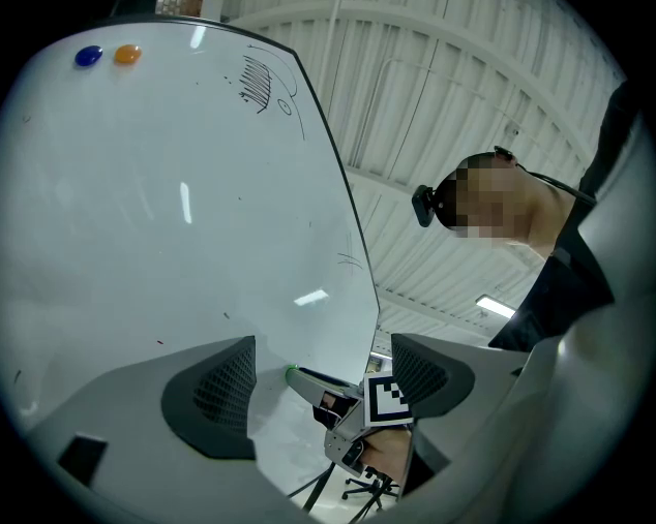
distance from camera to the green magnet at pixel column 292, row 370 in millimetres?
~207 millimeters.

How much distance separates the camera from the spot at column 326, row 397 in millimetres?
~156 millimeters.

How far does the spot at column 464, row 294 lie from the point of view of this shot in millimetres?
~1751 millimeters.

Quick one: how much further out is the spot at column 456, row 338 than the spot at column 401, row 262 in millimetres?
~580 millimeters.

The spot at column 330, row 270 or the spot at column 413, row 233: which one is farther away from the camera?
The spot at column 413, row 233.

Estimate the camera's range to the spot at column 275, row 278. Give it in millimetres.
~210 millimeters.

